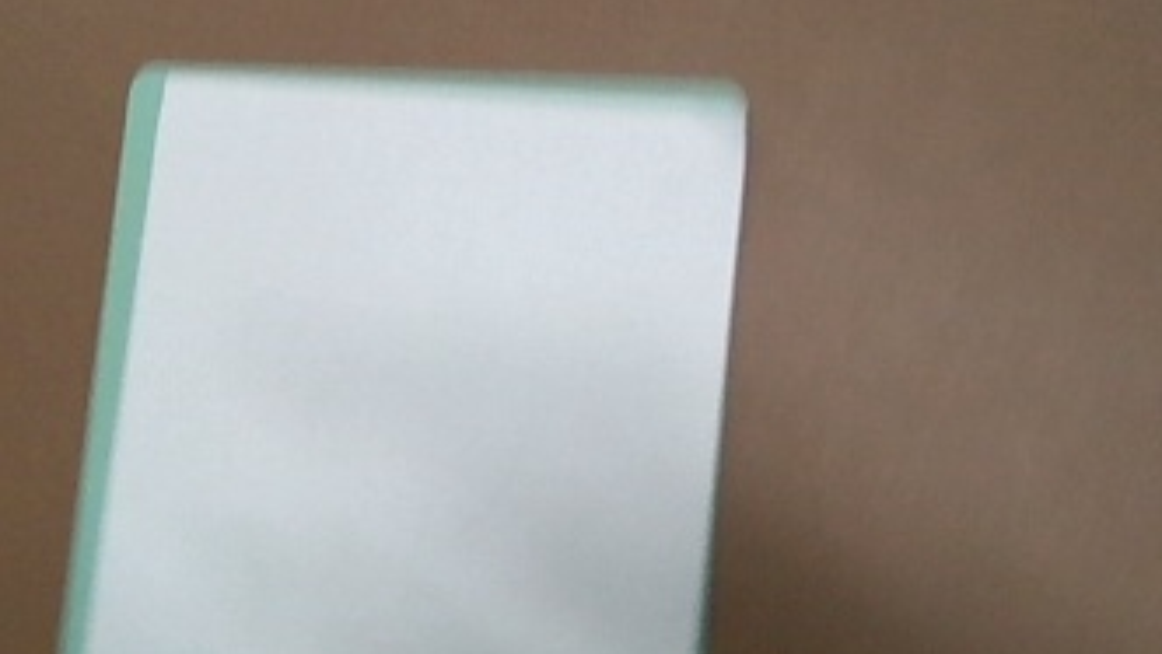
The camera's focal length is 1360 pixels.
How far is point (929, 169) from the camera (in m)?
0.42
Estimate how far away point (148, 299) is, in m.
0.48
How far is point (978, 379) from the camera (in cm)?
41.2
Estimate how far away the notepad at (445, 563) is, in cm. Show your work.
Actual span ≈ 21.9 cm
Opposite edges: (80, 534), (704, 584)
Span in pixels = √((704 - 80)² + (584 - 534)²) = 626 px
Depth = focal length · actual span / span in pixels = 1360 · 21.9 / 626 = 47.6 cm
